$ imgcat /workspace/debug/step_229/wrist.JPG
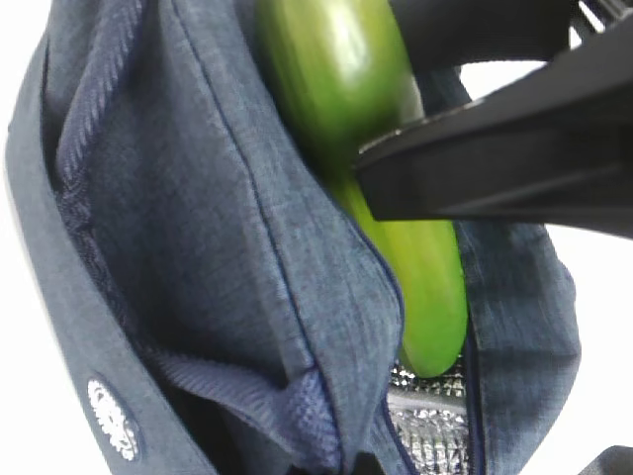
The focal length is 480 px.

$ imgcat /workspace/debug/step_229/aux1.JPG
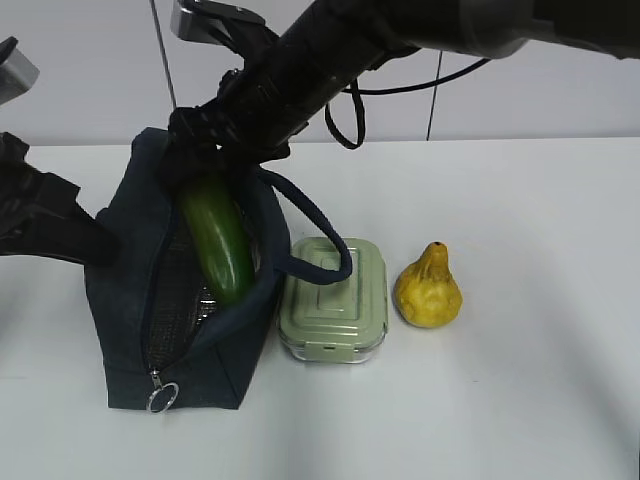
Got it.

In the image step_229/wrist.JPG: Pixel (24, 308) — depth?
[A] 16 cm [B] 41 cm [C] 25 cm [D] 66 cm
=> C
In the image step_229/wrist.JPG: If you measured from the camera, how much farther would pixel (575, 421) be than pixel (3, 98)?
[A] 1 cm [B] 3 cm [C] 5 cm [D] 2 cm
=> C
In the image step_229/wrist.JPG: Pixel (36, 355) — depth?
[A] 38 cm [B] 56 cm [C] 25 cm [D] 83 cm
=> C
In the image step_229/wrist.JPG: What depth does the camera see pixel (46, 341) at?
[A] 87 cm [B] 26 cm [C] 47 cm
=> B
